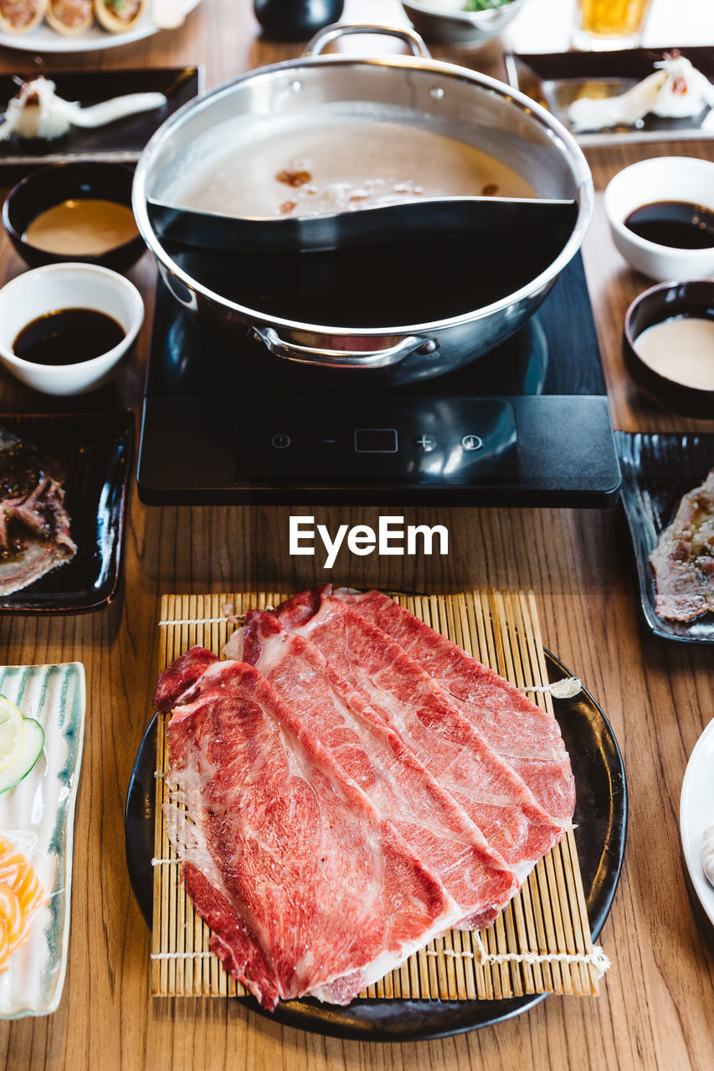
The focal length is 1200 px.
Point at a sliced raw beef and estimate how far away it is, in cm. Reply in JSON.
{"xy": [285, 845], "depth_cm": 66.1}
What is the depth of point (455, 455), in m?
0.734
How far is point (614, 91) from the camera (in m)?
1.028
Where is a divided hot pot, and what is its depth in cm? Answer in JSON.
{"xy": [384, 276], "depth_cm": 76.1}
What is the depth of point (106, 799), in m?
0.704
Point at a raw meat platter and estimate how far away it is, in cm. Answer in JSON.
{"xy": [457, 956], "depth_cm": 64.5}
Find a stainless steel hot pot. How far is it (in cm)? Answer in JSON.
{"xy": [432, 108], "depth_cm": 85.2}
